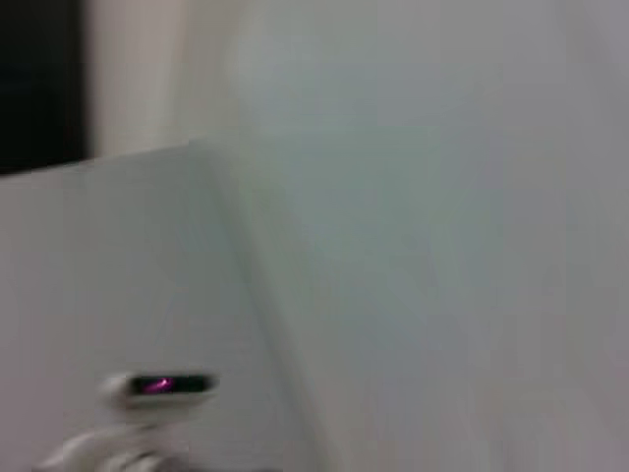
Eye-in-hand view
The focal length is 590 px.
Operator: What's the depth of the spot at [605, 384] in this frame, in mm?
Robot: 445
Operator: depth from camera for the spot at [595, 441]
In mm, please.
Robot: 462
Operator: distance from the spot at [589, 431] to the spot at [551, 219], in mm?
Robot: 167
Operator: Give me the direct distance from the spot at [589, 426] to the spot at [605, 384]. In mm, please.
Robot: 41
